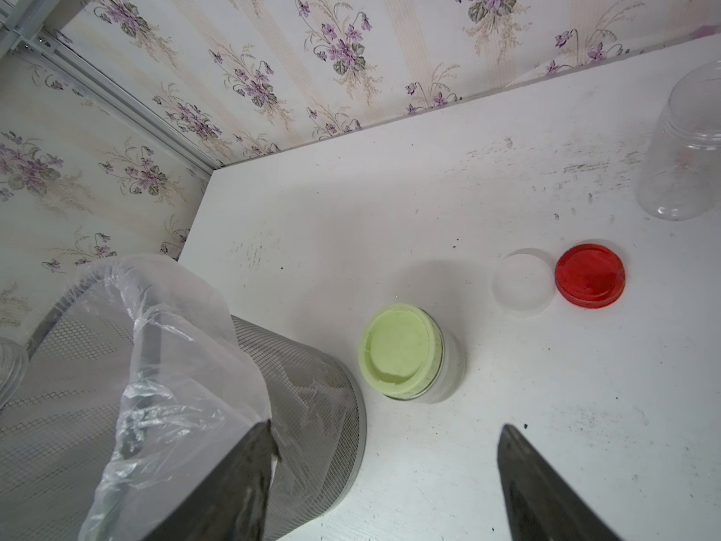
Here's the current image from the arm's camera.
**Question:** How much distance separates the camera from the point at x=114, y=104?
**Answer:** 70.2 cm

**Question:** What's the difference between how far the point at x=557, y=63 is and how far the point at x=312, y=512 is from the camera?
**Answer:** 12.0 cm

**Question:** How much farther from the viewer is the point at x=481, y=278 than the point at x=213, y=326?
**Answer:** 13.6 cm

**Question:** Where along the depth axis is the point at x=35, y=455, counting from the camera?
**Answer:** 28.8 cm

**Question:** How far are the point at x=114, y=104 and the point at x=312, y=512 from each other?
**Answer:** 84.3 cm

